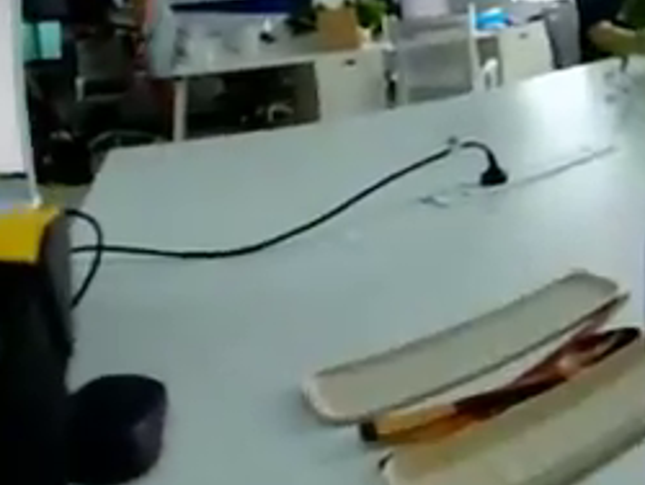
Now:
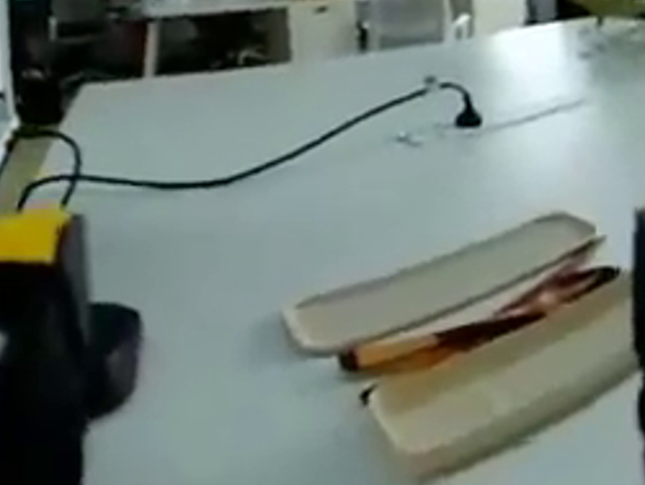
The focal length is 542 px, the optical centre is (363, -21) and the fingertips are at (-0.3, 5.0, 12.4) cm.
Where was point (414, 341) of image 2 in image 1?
[433, 409]
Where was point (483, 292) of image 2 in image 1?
[504, 358]
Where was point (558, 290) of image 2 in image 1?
[578, 353]
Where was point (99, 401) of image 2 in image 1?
[127, 468]
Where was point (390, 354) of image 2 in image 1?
[409, 424]
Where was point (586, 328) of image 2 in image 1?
[604, 391]
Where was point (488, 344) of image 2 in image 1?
[507, 411]
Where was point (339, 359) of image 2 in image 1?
[359, 429]
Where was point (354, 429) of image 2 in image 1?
out of view
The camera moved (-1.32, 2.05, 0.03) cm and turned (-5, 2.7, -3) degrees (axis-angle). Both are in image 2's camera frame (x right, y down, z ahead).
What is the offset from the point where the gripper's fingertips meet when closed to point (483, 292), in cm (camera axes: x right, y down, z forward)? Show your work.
Same point in image 1: (504, 358)
Lens distortion: too large to triangulate
Depth ≈ 31.0 cm
Right of the camera ≈ 8.0 cm
Down from the camera ≈ 20.9 cm
Offset = (right, down, depth) - fingertips = (8.0, 20.9, 31.0) - (-0.3, 5.0, 12.4) = (8.3, 15.9, 18.6) cm
Would the fingertips close on that exact spot? no
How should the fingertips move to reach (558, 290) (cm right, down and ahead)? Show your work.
Same point in image 1: (578, 353)
Lens distortion: too large to triangulate
Depth ≈ 28.6 cm
Right of the camera ≈ 12.4 cm
Down from the camera ≈ 19.7 cm
Offset = (right, down, depth) - fingertips = (12.4, 19.7, 28.6) - (-0.3, 5.0, 12.4) = (12.7, 14.7, 16.2) cm
Would the fingertips close on that exact spot? no
